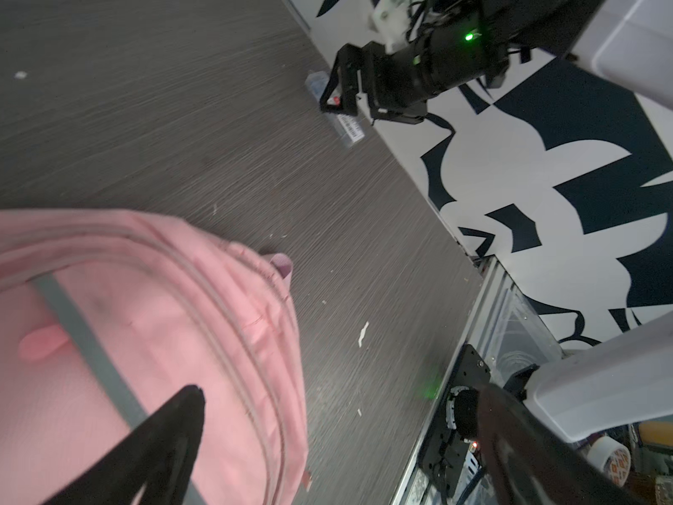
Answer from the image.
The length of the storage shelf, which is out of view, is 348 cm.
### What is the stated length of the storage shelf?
The stated length of the storage shelf is 348 cm.

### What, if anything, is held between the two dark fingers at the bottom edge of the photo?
Nothing is held between the two dark fingers, which are spread wide apart.

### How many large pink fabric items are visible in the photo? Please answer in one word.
One

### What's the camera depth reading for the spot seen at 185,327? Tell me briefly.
Depth: 20.8 centimetres.

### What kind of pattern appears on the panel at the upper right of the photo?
The panel bears a bold pattern of curved and angular dark shapes on a white background.

